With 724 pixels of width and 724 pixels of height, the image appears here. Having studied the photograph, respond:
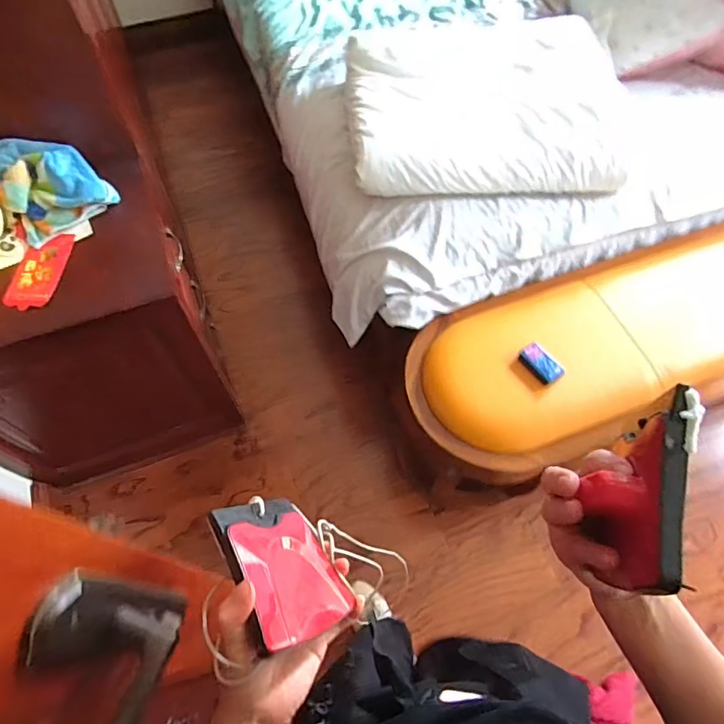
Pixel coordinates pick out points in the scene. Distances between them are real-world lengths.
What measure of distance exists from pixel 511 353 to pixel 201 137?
2.21 metres

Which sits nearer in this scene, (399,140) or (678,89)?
(399,140)

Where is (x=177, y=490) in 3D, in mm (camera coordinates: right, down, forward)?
(-574, 400, 1528)

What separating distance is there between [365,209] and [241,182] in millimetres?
1662

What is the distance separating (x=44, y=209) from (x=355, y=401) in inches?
36.26

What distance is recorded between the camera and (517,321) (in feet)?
3.97

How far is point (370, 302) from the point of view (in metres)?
1.17

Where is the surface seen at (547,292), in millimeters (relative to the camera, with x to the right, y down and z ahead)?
(470, -174, 1262)

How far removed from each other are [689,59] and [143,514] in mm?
1970

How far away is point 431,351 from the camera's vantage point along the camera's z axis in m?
1.15

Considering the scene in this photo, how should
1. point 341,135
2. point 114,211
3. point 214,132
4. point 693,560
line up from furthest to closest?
point 214,132, point 693,560, point 341,135, point 114,211

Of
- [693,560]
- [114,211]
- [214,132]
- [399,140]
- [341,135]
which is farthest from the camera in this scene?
[214,132]

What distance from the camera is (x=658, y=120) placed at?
1.11m

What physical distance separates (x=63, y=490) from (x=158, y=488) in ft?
0.86

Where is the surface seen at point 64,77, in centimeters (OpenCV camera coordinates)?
(-56.4, -53.9, 94.0)

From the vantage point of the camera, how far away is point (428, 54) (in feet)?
4.31

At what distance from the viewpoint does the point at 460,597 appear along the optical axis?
1.35 metres

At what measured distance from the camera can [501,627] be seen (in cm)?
127.5

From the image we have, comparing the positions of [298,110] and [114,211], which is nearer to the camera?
[114,211]

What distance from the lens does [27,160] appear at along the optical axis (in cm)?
97.9

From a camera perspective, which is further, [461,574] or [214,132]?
[214,132]

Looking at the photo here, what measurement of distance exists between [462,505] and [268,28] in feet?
5.14

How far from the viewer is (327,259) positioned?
1.30 metres
